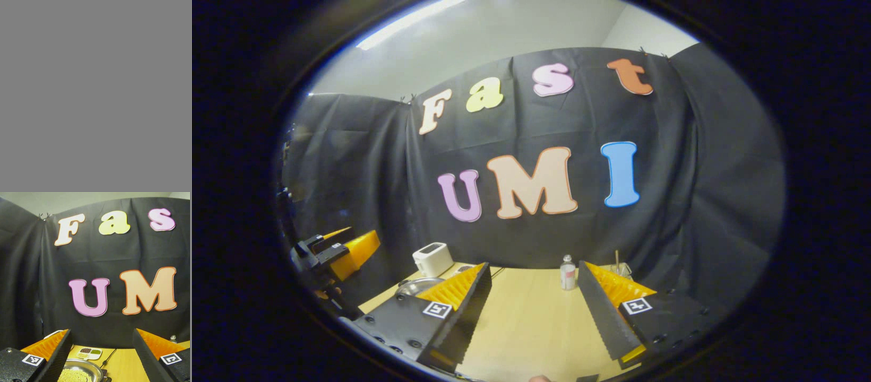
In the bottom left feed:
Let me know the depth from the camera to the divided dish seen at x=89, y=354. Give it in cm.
61 centimetres
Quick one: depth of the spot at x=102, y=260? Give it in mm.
665 millimetres
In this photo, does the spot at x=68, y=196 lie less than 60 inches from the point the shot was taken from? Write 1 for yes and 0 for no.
1
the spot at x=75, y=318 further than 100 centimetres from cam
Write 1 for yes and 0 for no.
0
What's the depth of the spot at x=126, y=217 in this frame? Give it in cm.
60 centimetres
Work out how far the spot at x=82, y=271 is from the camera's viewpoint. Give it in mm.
704 millimetres
